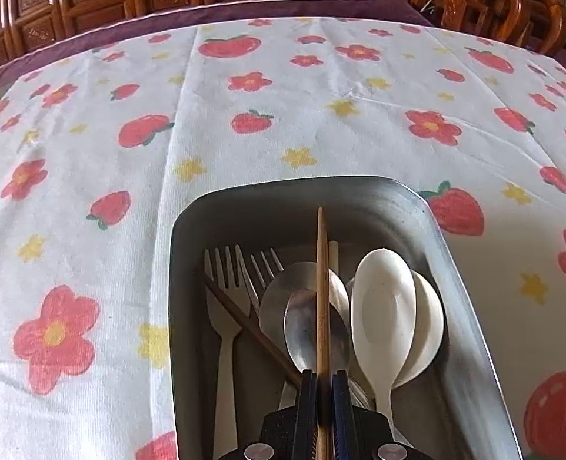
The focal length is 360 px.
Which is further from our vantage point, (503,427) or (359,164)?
(359,164)

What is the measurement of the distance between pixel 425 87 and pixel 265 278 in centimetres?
30.0

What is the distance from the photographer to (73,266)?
0.215 m

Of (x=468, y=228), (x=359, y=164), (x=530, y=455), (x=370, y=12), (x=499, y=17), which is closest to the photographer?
(x=530, y=455)

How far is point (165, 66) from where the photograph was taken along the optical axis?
39.6 cm

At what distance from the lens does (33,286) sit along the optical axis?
0.206m

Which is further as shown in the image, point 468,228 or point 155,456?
point 468,228

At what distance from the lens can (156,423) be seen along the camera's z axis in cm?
15.3

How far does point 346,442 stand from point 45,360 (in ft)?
0.618

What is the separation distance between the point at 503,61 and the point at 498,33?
270mm

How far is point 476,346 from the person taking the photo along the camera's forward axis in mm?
125

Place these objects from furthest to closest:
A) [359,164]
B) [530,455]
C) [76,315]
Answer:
[359,164] → [76,315] → [530,455]

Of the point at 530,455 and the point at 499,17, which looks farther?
the point at 499,17

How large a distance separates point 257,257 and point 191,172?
0.104 m

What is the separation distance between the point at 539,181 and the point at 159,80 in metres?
0.404

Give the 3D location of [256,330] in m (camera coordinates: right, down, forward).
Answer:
(-0.013, 0.048, 0.169)

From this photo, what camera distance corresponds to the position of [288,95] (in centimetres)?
33.5

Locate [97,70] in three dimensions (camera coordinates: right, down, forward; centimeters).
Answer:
(-25.6, -22.7, 41.8)

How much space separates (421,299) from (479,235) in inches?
3.96

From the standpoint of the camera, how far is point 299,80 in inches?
13.97

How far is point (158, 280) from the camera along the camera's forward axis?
20.6cm

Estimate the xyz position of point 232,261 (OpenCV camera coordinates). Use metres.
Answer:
(-0.027, 0.016, 0.190)

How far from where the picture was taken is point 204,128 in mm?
301
